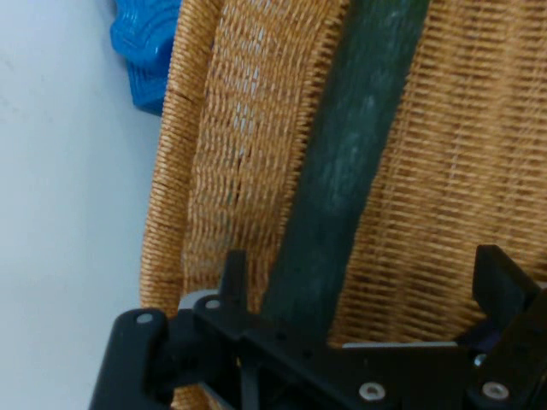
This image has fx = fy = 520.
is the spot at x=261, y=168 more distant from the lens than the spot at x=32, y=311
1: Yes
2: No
2: No
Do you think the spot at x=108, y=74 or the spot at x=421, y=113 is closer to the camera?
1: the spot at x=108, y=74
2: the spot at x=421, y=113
2: the spot at x=421, y=113
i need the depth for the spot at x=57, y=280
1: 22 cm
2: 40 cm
2: 40 cm
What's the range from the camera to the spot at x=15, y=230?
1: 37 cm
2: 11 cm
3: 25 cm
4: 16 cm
1: 37 cm
